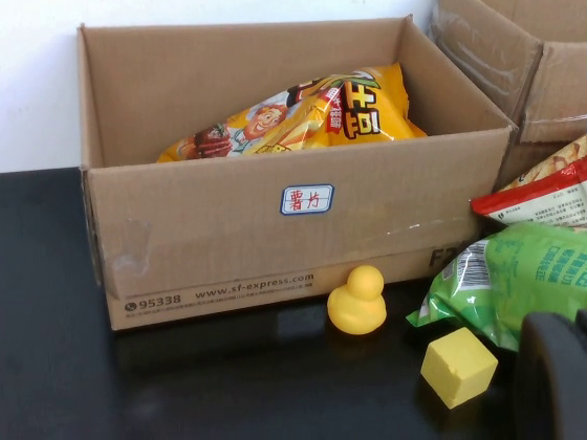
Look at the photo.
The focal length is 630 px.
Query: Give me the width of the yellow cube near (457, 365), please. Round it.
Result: Somewhere near 5 cm.
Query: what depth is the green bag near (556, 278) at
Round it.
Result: Approximately 43 cm.
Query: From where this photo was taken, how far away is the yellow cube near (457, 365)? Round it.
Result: I'd say 45 cm.
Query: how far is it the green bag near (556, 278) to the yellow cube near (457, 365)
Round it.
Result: ~9 cm
